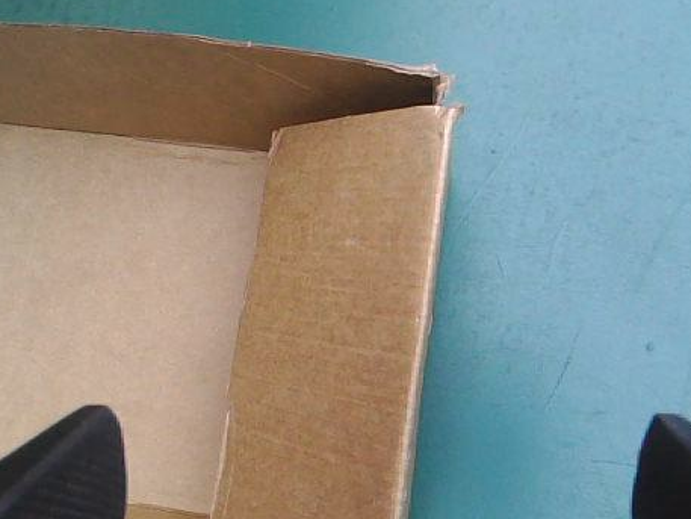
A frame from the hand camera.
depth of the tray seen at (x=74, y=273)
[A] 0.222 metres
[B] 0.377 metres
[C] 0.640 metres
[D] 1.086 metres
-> B
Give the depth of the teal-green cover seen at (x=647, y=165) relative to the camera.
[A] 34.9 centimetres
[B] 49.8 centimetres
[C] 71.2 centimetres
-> A
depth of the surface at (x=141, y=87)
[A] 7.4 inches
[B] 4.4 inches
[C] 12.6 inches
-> C
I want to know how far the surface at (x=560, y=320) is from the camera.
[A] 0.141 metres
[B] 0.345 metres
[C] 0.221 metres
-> B
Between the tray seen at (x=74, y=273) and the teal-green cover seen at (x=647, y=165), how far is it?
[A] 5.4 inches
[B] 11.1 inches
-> B
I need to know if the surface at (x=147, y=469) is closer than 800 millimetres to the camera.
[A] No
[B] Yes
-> B
